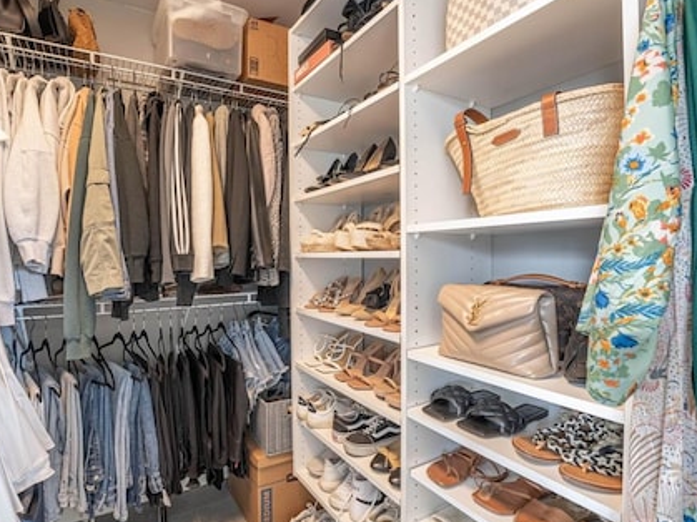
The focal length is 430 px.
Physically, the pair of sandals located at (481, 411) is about 0.311 m in length.
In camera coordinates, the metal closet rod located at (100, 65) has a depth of 1.690 m.
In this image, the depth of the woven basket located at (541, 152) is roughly 0.891 m.
